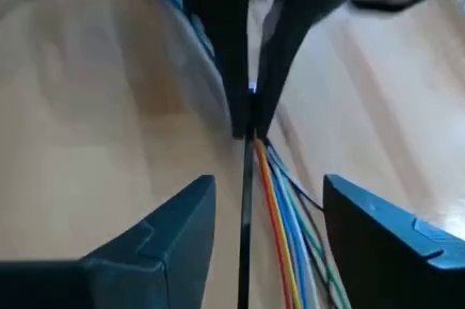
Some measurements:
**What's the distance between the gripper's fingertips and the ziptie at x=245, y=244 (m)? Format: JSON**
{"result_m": 0.079}

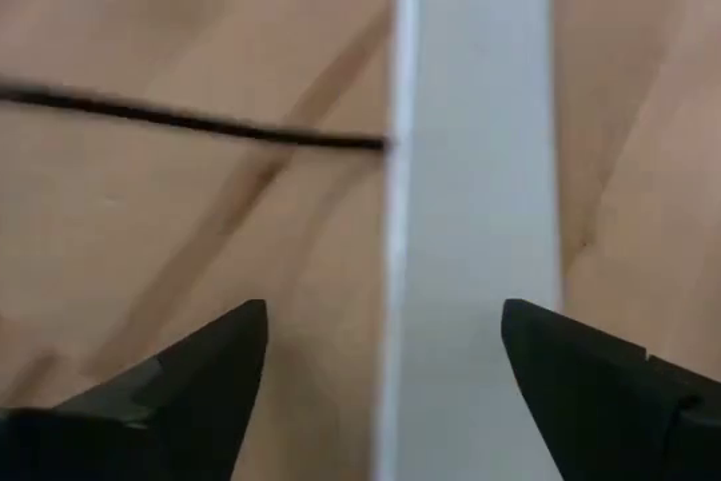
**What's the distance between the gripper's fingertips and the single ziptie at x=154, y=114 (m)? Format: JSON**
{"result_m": 0.083}

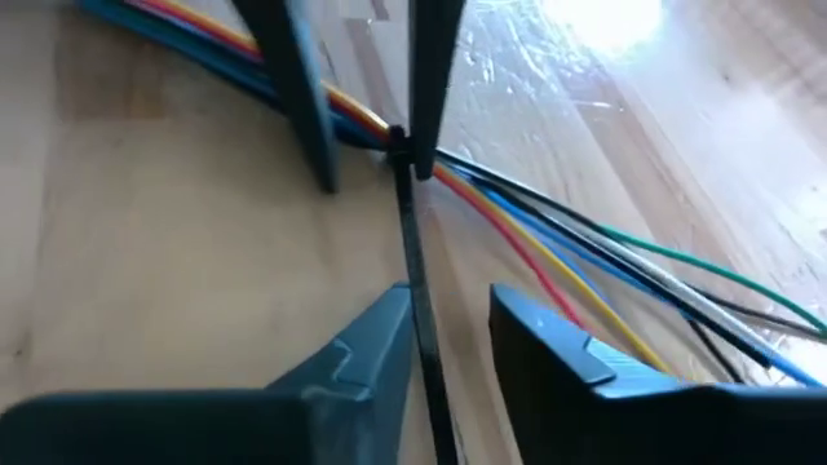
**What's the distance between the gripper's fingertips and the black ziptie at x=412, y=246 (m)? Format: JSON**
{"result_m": 0.021}

